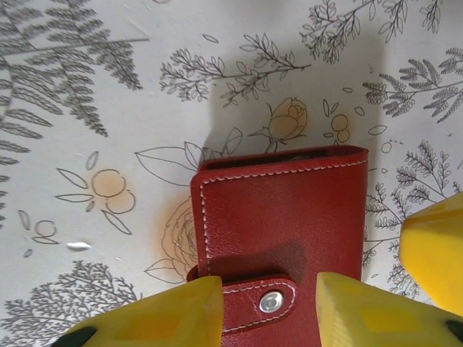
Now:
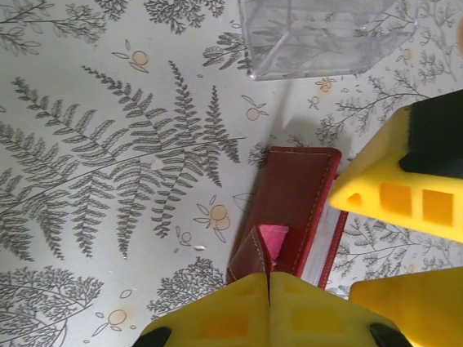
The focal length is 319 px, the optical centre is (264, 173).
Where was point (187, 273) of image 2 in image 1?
[60, 289]
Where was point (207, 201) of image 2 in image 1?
[81, 163]
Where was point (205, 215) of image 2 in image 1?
[80, 188]
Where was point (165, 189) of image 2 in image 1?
out of view
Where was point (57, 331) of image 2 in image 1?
out of view
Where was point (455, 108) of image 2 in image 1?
moved
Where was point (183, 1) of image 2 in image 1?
out of view
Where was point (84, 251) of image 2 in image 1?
out of view
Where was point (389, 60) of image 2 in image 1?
out of view
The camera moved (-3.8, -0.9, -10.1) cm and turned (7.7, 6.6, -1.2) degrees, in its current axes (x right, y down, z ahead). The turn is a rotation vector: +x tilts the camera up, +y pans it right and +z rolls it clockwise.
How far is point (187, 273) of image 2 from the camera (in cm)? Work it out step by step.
Match in image 1: (60, 289)
Lens distortion: small
Without the rotation = (60, 289) rotated by (-7.7, -6.6, 1.2) degrees = (-15, 348)
Shift in x = -15 - 187 = -202 px
Pixels from centre = -15 - 264 = -279 px
Depth = (focal length * move right - pixels from centre * move ahead) / shift = (319 * (-3.8) - (-279) * (-10.1)) / (-202) = (-1212.2 - 2817.9) / (-202) = -4030.1 / (-202) = 20.0 cm
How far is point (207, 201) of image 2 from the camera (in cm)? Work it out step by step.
Match in image 1: (81, 163)
Lens distortion: small
Without the rotation = (81, 163) rotated by (-7.7, -6.6, 1.2) degrees = (27, 202)
Shift in x = 27 - 207 = -180 px
Pixels from centre = 27 - 264 = -237 px
Depth = (focal length * move right - pixels from centre * move ahead) / shift = (319 * (-3.8) - (-237) * (-10.1)) / (-180) = (-1212.2 - 2393.7) / (-180) = -3605.9 / (-180) = 20.0 cm
